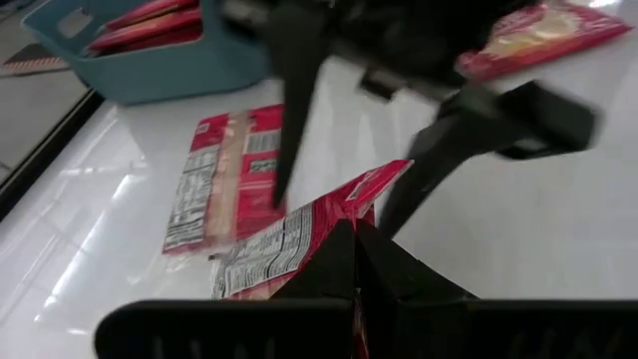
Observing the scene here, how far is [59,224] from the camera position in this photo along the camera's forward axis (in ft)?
1.021

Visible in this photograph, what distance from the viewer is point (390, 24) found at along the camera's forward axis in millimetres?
136

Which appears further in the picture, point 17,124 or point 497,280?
point 17,124

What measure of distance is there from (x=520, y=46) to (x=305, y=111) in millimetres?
293

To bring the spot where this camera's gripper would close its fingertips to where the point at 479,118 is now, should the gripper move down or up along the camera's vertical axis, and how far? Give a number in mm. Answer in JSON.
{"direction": "up", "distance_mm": 45}

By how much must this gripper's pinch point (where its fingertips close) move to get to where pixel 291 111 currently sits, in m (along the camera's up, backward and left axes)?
(0.049, -0.027, 0.023)

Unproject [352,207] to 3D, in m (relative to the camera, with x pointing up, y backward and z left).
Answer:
(-0.009, -0.119, -0.011)

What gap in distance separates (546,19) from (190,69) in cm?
39.0

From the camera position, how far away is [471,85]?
15.1 centimetres

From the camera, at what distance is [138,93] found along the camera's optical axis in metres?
0.404

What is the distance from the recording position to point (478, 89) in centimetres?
15.1

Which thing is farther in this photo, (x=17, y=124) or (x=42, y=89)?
(x=42, y=89)

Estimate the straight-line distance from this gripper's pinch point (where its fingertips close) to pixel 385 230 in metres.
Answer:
0.040

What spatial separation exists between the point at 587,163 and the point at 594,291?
0.102m

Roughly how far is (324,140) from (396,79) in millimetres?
161

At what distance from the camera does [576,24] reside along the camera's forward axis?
1.051 ft

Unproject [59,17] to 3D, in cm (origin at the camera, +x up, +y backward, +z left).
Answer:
(20.4, -39.4, 32.3)

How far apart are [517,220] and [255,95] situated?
299mm

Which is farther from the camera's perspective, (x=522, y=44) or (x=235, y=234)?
(x=522, y=44)

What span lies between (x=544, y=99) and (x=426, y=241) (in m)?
0.122

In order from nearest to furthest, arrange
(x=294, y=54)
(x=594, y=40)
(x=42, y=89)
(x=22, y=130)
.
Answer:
(x=294, y=54), (x=594, y=40), (x=22, y=130), (x=42, y=89)

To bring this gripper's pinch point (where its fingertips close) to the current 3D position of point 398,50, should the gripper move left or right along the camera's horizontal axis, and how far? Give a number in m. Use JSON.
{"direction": "right", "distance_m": 0.024}

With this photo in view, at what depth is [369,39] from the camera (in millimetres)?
141

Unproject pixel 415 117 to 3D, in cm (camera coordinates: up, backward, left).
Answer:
(6.2, -30.5, -8.8)

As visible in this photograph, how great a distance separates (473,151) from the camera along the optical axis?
136 millimetres

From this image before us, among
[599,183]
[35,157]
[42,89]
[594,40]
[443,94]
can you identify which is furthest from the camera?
[42,89]

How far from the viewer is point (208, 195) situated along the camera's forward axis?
0.275 meters
